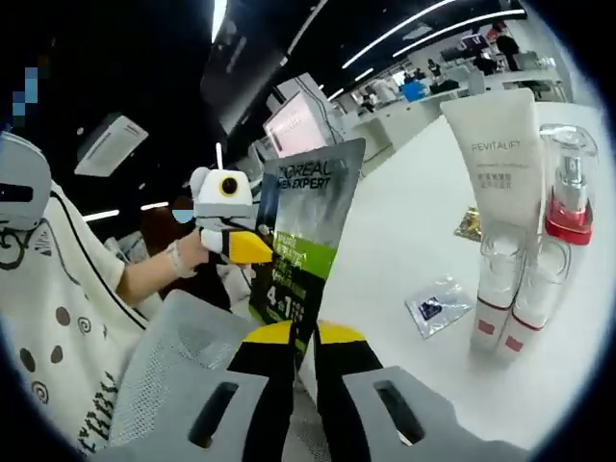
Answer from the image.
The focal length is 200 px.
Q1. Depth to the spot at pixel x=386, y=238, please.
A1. about 33.3 centimetres

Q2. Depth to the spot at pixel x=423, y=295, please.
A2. about 19.8 centimetres

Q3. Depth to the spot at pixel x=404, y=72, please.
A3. about 315.3 centimetres

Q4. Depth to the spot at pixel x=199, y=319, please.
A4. about 23.8 centimetres

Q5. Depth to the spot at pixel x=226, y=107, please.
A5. about 73.0 centimetres

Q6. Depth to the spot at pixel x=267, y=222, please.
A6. about 17.7 centimetres

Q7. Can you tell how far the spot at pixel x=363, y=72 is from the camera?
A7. about 377.1 centimetres

